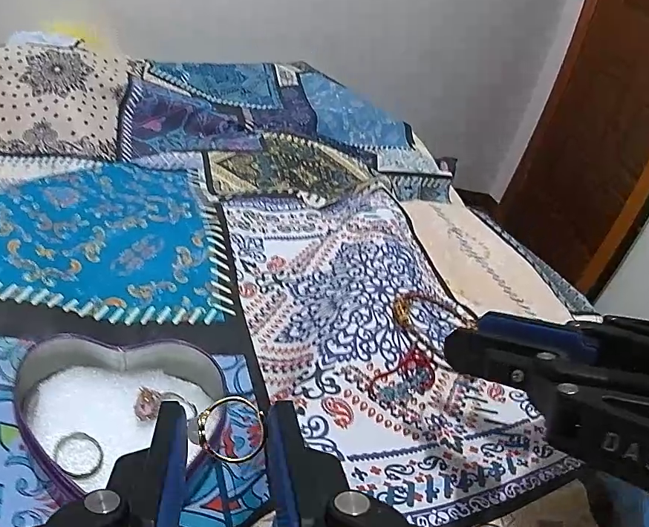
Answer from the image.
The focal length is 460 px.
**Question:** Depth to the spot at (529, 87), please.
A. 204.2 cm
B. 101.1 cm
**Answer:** A. 204.2 cm

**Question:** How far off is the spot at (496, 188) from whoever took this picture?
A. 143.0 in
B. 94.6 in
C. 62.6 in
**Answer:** B. 94.6 in

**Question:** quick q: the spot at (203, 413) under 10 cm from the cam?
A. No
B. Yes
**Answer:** A. No

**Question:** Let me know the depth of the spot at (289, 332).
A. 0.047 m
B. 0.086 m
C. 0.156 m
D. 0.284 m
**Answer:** D. 0.284 m

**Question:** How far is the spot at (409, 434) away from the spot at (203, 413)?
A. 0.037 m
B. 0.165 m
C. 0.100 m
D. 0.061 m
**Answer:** C. 0.100 m

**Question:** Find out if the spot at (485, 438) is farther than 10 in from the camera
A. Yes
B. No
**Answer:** B. No

